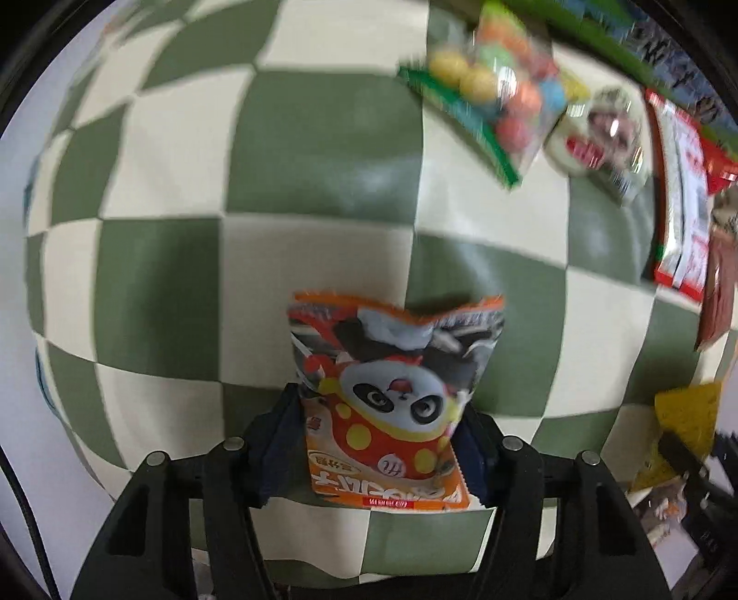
Question: Judging from the image, how far is the orange panda snack packet at 392,398 from the green-and-cream checkered tablecloth at 175,285?
Answer: 9.5 centimeters

Question: What is the depth value of the orange panda snack packet at 392,398?
Answer: 8.6 centimeters

Question: How far away does the green-and-cream checkered tablecloth at 175,285 sit from the point where this was shot?
Answer: 9.7 centimeters

Question: Under 4 centimeters from the camera, point 466,446? Write 1 for yes and 0 for no.
Answer: 0

Question: As seen in the photo, which lies farther from the camera: point 546,441 or point 364,202?
Answer: point 546,441

Question: Let me know the depth of point 302,380.
Answer: 9.2 centimeters

Question: what is distance of point 458,195 to the camera
Answer: 9.3 centimeters

